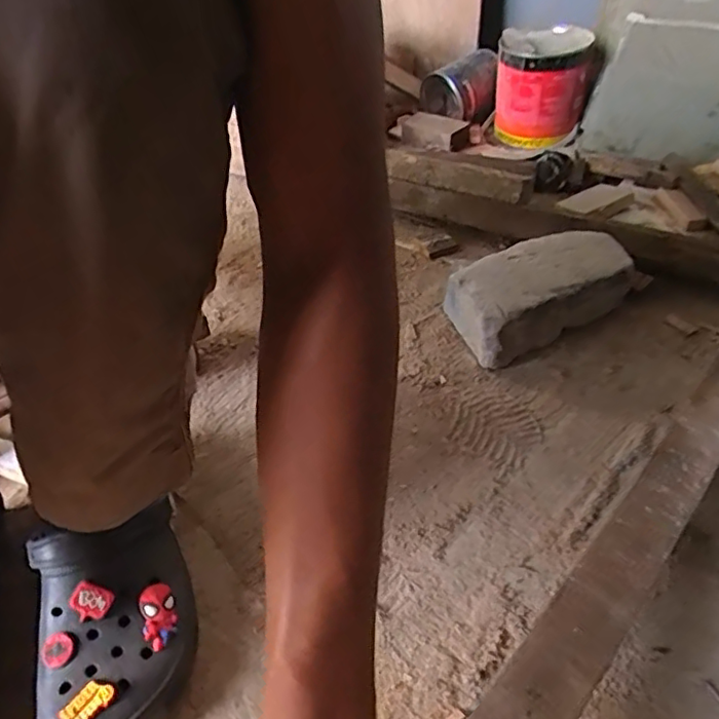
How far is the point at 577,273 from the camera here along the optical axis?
2.145 ft

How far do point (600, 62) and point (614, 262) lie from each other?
53.9cm

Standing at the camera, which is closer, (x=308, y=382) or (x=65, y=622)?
(x=308, y=382)

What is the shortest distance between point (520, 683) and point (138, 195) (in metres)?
0.314

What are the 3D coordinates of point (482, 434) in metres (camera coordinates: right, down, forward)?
(0.120, 0.074, 0.577)

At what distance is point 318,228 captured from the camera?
0.826 feet

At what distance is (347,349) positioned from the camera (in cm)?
27.9

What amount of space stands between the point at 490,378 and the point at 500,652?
282mm

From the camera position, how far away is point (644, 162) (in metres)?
0.911

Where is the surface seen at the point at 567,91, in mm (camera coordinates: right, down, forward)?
(358, -460, 1014)

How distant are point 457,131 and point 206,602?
855 millimetres

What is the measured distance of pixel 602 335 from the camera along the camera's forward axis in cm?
67.4

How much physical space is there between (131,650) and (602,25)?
3.868 feet

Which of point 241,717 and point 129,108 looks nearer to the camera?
point 129,108

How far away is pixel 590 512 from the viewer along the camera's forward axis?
0.508m

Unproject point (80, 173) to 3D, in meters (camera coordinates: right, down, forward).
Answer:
(-0.085, -0.057, 0.179)

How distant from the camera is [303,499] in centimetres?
27.8

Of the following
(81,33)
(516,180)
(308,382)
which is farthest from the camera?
(516,180)

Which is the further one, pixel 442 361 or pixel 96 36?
pixel 442 361

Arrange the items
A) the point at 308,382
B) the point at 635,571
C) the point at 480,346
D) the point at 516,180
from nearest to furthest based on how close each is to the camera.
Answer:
the point at 308,382, the point at 635,571, the point at 480,346, the point at 516,180

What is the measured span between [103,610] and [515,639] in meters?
0.295

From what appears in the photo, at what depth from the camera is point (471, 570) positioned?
47.7 centimetres

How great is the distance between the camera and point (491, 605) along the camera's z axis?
45.4 centimetres
